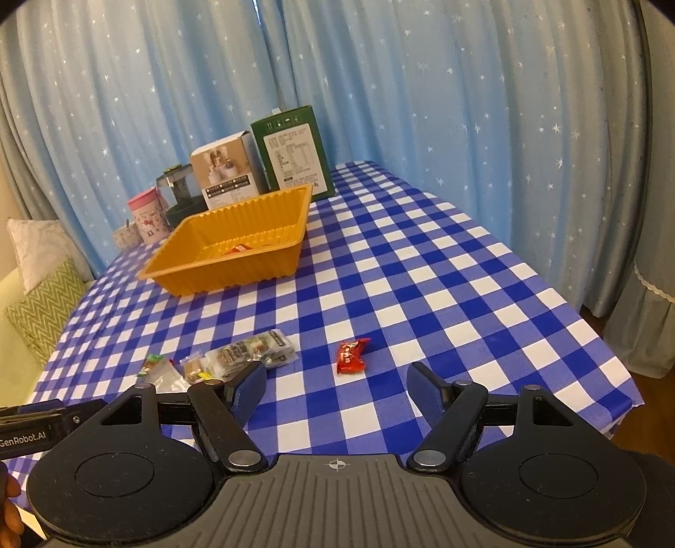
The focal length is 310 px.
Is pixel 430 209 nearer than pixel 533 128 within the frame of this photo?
Yes

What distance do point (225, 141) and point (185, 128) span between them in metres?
0.37

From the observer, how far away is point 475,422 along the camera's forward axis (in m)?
0.07

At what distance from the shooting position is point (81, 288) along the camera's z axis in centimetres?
107.0

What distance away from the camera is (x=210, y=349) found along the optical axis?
35.0 cm

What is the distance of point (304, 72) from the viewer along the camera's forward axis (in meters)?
0.73

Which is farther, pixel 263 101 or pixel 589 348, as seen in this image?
pixel 263 101

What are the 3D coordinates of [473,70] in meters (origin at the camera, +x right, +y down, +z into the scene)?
(0.405, -0.659, 0.701)

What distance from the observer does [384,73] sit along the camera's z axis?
734 millimetres

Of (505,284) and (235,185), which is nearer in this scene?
(505,284)

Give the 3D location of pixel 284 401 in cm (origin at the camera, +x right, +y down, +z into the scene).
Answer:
(-4.6, 9.8, 26.8)

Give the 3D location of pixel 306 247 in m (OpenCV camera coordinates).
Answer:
(-0.047, -0.070, 0.495)

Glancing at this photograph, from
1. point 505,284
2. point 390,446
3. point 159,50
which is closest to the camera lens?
point 390,446

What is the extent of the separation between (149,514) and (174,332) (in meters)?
0.41

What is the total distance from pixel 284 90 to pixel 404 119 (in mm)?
364

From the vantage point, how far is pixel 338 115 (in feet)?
2.62

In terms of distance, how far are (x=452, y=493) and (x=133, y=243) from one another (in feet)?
3.13

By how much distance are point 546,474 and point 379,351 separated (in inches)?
9.76

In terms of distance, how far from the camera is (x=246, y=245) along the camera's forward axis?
50.2 centimetres

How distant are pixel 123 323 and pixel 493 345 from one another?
0.55 meters

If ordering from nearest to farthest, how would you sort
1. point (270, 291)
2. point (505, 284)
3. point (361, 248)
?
point (505, 284) → point (270, 291) → point (361, 248)

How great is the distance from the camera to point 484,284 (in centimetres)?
32.6

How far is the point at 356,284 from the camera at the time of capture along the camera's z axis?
0.39m
